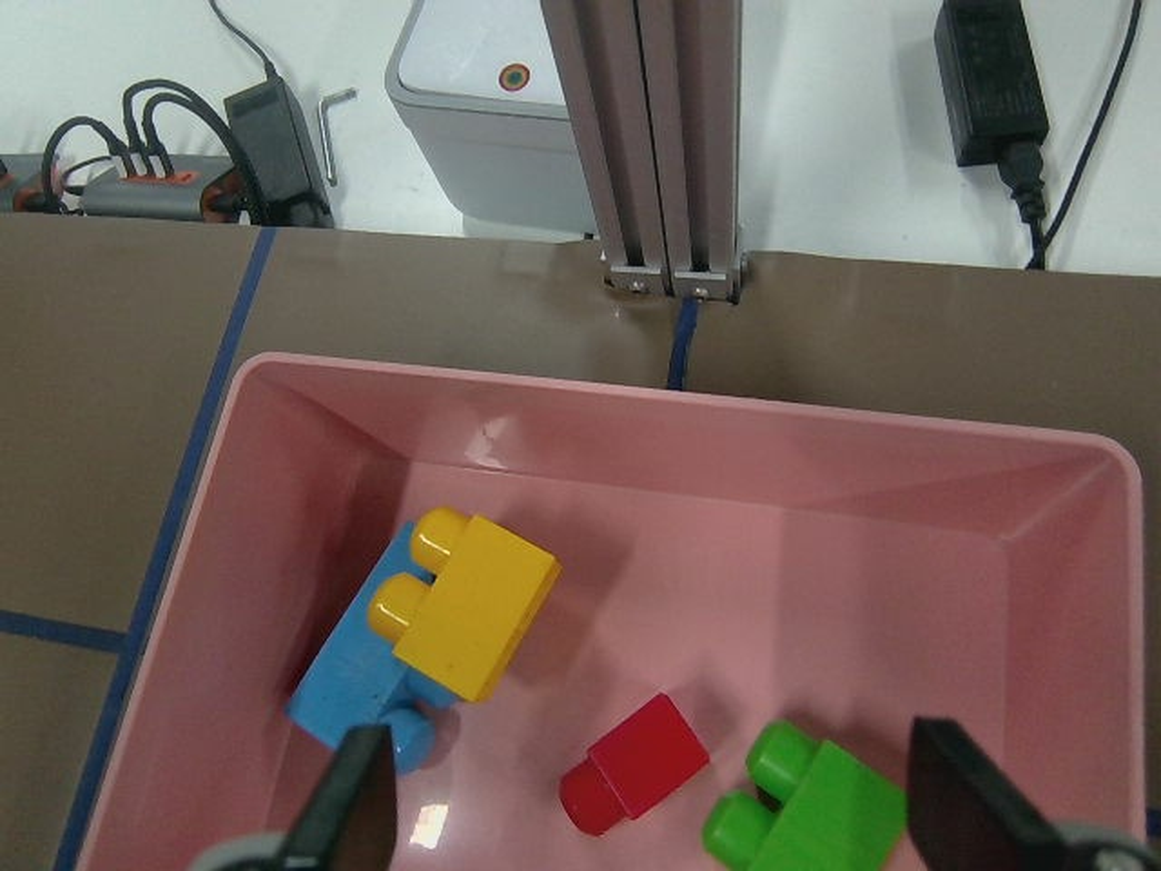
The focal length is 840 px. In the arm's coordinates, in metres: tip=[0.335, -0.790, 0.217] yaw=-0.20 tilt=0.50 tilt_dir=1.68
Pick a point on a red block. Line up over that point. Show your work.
Red block: at (650, 753)
Where the gripper would land: (694, 755)
Offset right in the picture ≈ -0.016 m
Offset up in the picture ≈ 0.001 m
Picture right, in the arm's axes = (cos(yaw), sin(yaw)) = (cos(-0.20), sin(-0.20)) = (0.980, -0.199)
Picture up, in the arm's axes = (-sin(yaw), cos(yaw)) = (0.199, 0.980)
Move = offset right · picture right + offset up · picture up = -0.016 · (0.980, -0.199) + 0.001 · (0.199, 0.980) = (-0.015, 0.004) m
New position = tip + move = (0.335, -0.790) + (-0.015, 0.004) = (0.320, -0.786) m
Distance to move = √((-0.015)² + 0.004²) = 0.016 m
Lined up before moving (within 0.02 m)? 0.016 < 0.02, so yes
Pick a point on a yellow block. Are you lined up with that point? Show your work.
Yellow block: at (458, 630)
Where the gripper would land: (694, 755)
Offset right in the picture ≈ -0.086 m
Offset up in the picture ≈ 0.046 m
Picture right, in the arm's axes = (cos(yaw), sin(yaw)) = (cos(-0.20), sin(-0.20)) = (0.980, -0.199)
Picture up, in the arm's axes = (-sin(yaw), cos(yaw)) = (0.199, 0.980)
Move = offset right · picture right + offset up · picture up = -0.086 · (0.980, -0.199) + 0.046 · (0.199, 0.980) = (-0.075, 0.062) m
New position = tip + move = (0.335, -0.790) + (-0.075, 0.062) = (0.260, -0.728) m
Distance to move = √((-0.075)² + 0.062²) = 0.097 m
Lined up (within 0.02 m)? 0.097 ≥ 0.02, so no
